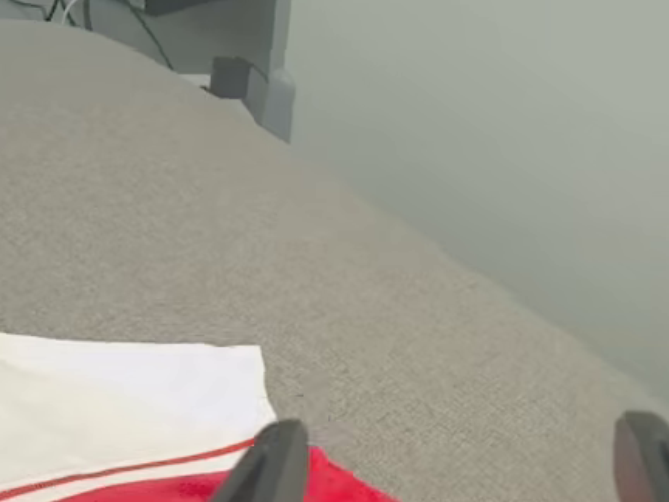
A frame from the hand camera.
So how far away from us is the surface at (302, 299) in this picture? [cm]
around 40.5 cm
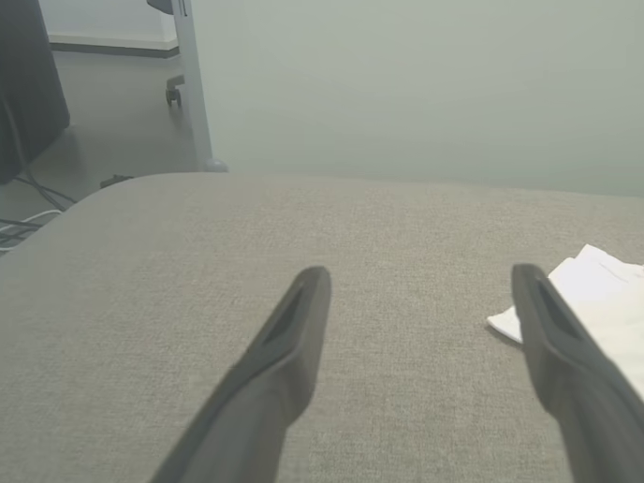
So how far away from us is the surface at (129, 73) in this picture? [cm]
around 243.8 cm
